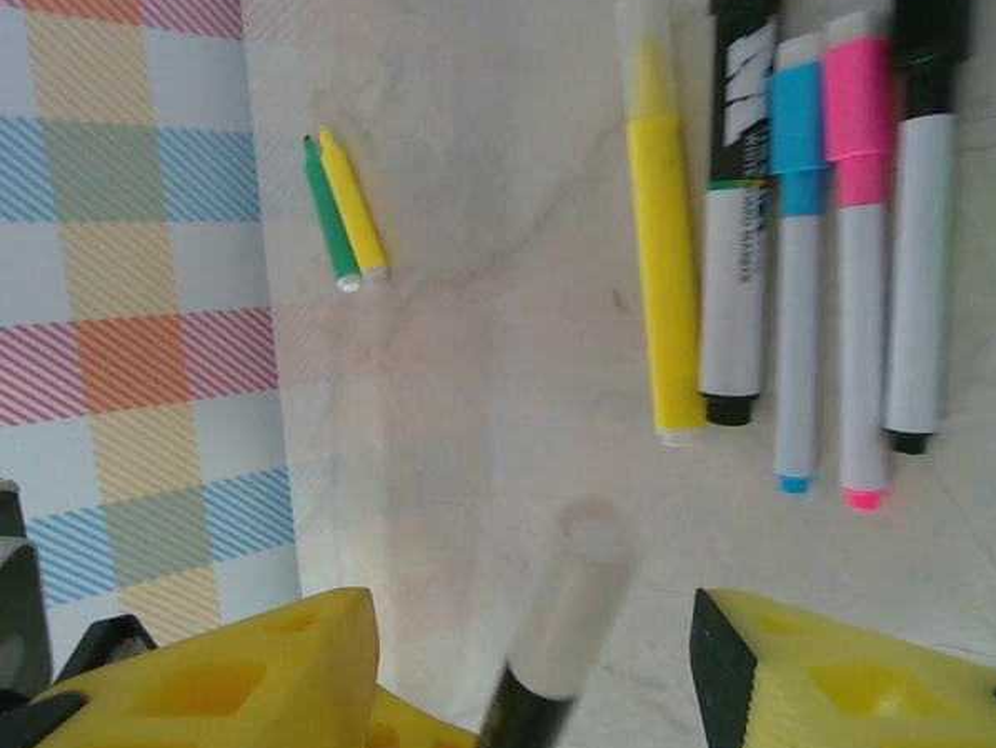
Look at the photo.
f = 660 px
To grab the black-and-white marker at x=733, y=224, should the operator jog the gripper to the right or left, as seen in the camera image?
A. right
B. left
A
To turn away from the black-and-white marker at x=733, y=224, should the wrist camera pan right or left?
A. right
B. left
B
